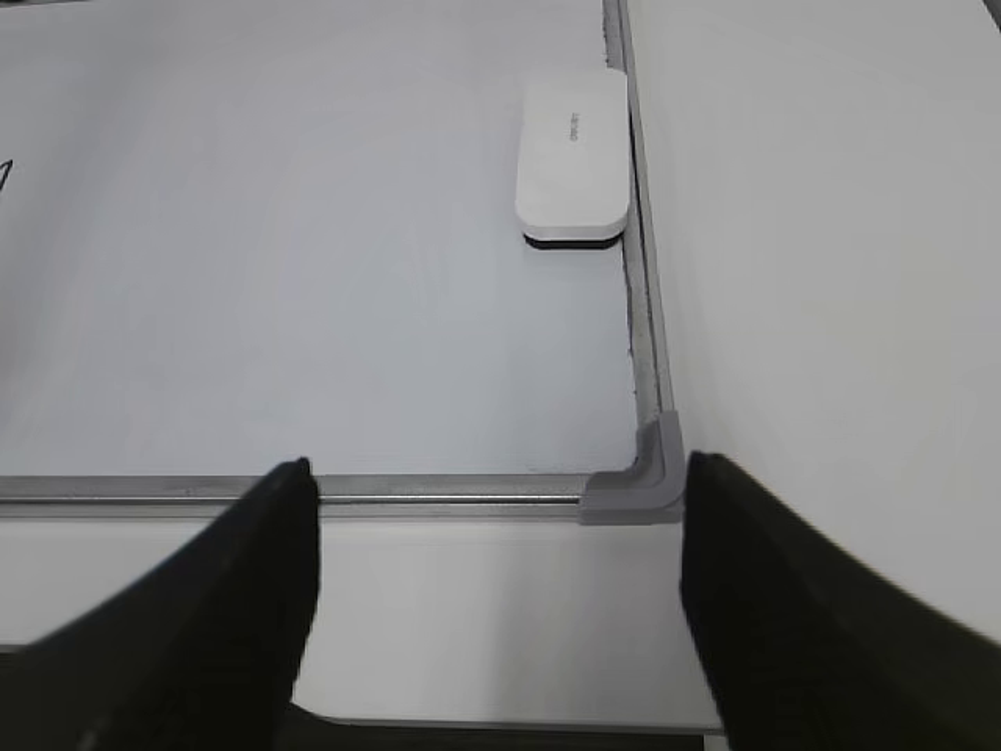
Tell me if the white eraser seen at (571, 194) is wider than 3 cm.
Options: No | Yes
Yes
